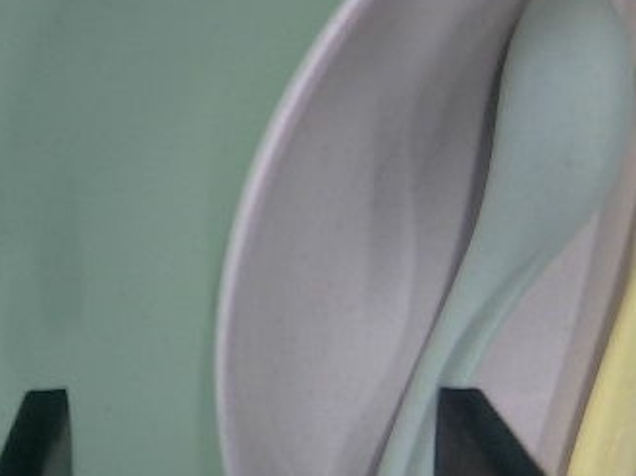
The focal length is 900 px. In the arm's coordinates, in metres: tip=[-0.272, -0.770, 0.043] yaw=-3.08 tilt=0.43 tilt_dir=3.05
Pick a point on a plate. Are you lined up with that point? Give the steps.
Plate: at (351, 228)
Spot straight below the gripper: (187, 369)
Gap right in the image: about 0.036 m
Gap up in the image: about 0.027 m
Image right, in the arm's axes = (cos(yaw), sin(yaw)) = (cos(-3.08), sin(-3.08)) = (-0.998, -0.062)
Image up, in the arm's axes = (-sin(yaw), cos(yaw)) = (0.062, -0.998)
Move = gap right * image right + gap up * image up = 0.036 * (-0.998, -0.062) + 0.027 * (0.062, -0.998) = (-0.034, -0.029) m
New position = tip + move = (-0.272, -0.770) + (-0.034, -0.029) = (-0.306, -0.799) m
Distance to move = sqrt((-0.034)^2 + (-0.029)^2) = 0.045 m
Lined up (within 0.02 m)? 0.045 >= 0.02, so no
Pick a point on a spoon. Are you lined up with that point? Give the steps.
Spoon: at (565, 118)
Spot straight below the gripper: (187, 369)
Gap right in the image: about 0.081 m
Gap up in the image: about 0.048 m
Image right, in the arm's axes = (cos(yaw), sin(yaw)) = (cos(-3.08), sin(-3.08)) = (-0.998, -0.062)
Image up, in the arm's axes = (-sin(yaw), cos(yaw)) = (0.062, -0.998)
Move = gap right * image right + gap up * image up = 0.081 * (-0.998, -0.062) + 0.048 * (0.062, -0.998) = (-0.078, -0.053) m
New position = tip + move = (-0.272, -0.770) + (-0.078, -0.053) = (-0.350, -0.823) m
Distance to move = sqrt((-0.078)^2 + (-0.053)^2) = 0.094 m
Lined up (within 0.02 m)? 0.094 >= 0.02, so no
